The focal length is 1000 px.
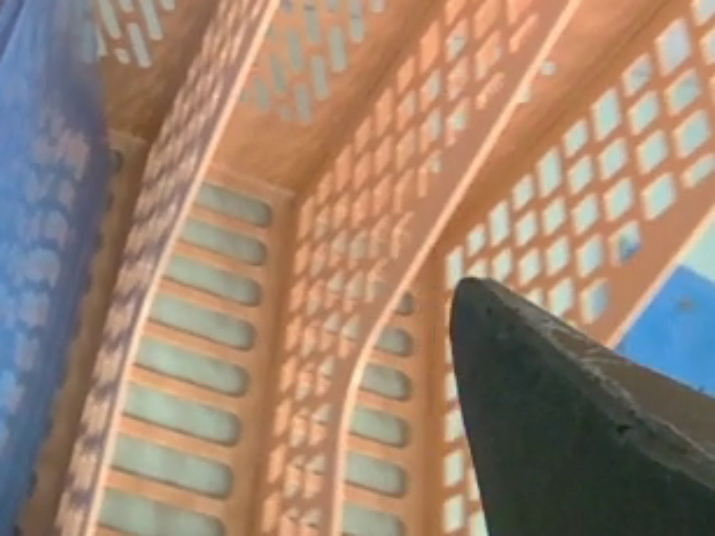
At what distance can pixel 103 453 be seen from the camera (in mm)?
316

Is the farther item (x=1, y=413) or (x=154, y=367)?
(x=154, y=367)

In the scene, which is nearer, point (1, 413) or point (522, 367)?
point (522, 367)

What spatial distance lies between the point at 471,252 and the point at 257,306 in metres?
0.107

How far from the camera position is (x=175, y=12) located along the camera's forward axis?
1.360 ft

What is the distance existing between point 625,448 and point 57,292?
31.6 cm

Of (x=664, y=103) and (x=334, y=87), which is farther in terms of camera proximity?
(x=334, y=87)

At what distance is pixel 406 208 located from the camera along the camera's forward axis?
367 mm

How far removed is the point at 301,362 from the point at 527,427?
1.017ft

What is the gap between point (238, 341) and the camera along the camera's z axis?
463mm

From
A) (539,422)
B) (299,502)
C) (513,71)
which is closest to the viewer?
(539,422)

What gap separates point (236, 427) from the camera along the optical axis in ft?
1.441

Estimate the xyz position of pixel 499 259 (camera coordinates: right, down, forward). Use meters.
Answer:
(0.062, -0.005, 0.471)

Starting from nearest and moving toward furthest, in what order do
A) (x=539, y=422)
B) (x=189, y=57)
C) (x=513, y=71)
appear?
(x=539, y=422), (x=513, y=71), (x=189, y=57)

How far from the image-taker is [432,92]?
377 mm

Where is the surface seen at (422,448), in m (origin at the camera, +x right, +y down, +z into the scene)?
(0.027, 0.081, 0.474)

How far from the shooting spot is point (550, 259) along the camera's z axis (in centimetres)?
43.1

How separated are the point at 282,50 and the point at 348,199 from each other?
0.071 metres

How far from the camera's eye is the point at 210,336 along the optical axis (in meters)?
0.456

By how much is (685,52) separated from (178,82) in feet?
0.692

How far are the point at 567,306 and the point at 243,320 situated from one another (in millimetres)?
145

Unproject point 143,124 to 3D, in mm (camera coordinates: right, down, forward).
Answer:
(-104, -69, 472)

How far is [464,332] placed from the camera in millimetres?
146
